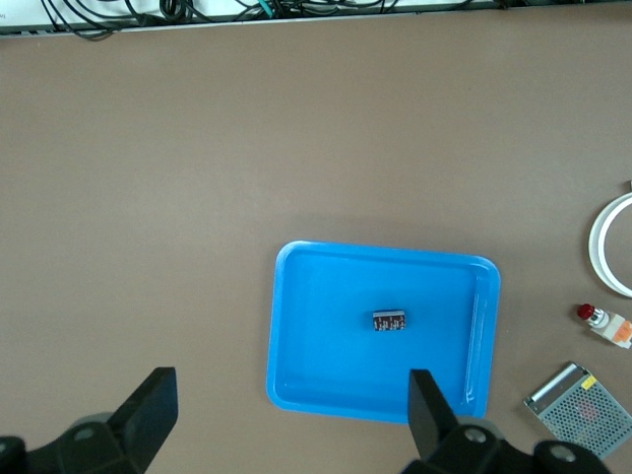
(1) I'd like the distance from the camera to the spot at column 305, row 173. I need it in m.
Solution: 0.618 metres.
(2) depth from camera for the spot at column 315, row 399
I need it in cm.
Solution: 60.9 centimetres.
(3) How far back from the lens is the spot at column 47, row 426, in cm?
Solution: 65.3 centimetres.
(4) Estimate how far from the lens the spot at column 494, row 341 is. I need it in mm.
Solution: 605 millimetres.
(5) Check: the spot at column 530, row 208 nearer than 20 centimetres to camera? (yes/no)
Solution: No.
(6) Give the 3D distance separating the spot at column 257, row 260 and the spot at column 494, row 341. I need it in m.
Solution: 0.391 metres.
